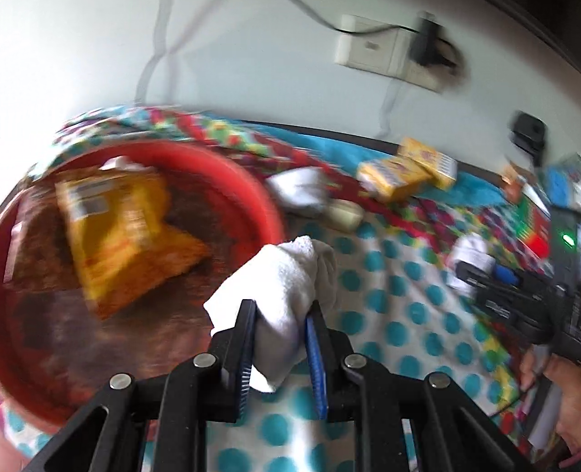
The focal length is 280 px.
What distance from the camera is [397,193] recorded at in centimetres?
32.3

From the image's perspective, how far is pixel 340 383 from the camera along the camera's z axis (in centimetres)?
6.9

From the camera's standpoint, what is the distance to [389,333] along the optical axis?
220 mm

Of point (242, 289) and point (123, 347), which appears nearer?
point (242, 289)

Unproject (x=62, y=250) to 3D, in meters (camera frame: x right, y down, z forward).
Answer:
(-0.198, 0.013, 0.183)

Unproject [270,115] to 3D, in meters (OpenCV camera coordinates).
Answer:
(-0.032, -0.201, 0.431)

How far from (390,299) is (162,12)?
0.491 metres

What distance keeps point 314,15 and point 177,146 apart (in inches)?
10.63

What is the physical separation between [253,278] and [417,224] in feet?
0.858

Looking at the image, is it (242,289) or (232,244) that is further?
(232,244)

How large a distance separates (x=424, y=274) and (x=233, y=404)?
10.18 inches

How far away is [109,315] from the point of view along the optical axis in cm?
18.5

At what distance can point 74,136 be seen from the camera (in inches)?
12.08

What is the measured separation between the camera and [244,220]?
0.281 metres

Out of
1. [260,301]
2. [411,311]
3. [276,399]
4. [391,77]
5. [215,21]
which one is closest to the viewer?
[260,301]

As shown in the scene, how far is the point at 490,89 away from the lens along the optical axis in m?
0.352

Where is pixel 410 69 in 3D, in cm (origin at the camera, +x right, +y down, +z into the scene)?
(19.1, -25.9, 34.9)

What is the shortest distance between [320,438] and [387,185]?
26.8cm

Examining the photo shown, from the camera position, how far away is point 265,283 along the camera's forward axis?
0.116m

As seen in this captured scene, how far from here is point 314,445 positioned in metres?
0.141

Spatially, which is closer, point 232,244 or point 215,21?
point 232,244

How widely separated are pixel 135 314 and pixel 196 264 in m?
0.072

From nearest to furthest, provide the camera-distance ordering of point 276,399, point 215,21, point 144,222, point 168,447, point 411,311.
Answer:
point 168,447, point 276,399, point 144,222, point 411,311, point 215,21
